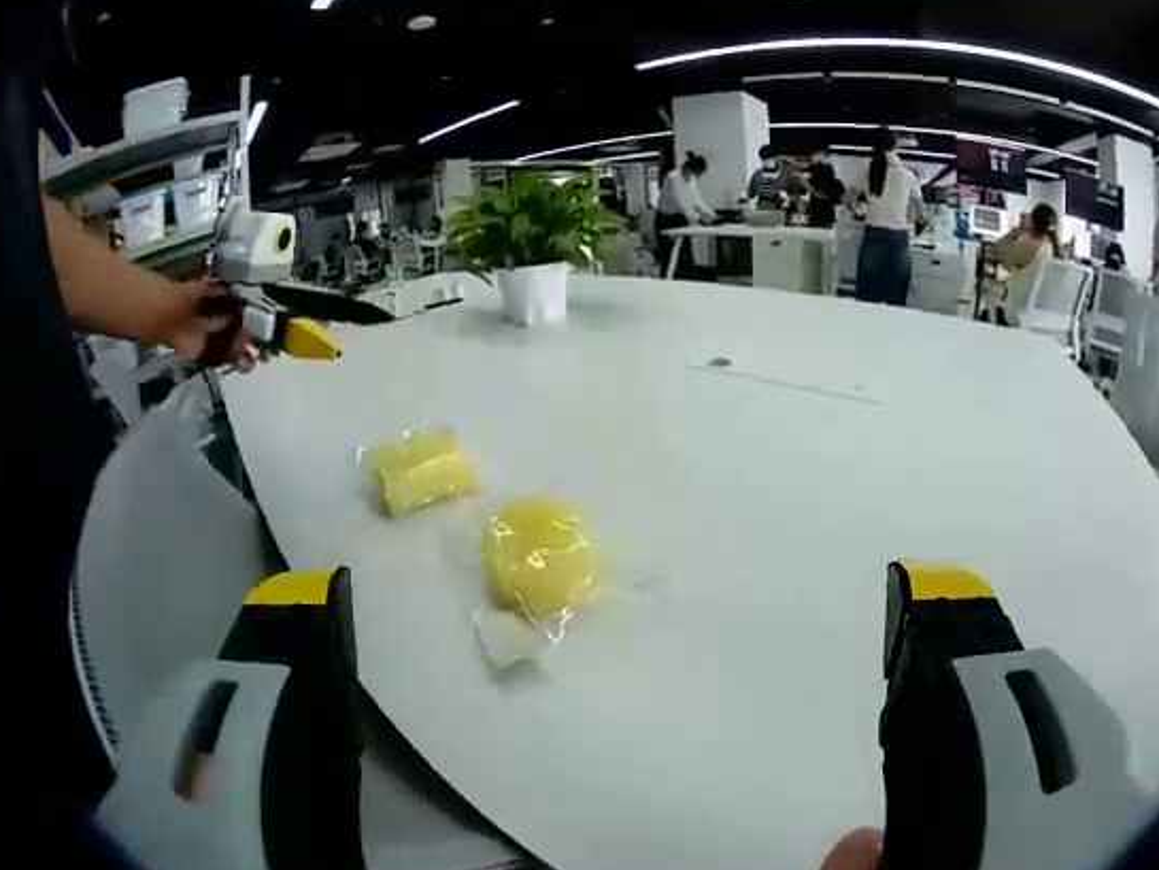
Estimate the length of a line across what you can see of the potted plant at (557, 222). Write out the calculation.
True size ~ 29.5 cm
Opposite edges: (491, 281), (597, 188)
Size in the image = sqrt((597 - 491)**2 + (281 - 188)**2) = 141 px
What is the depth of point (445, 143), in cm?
532.9
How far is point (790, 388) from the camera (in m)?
0.58
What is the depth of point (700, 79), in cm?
452.3
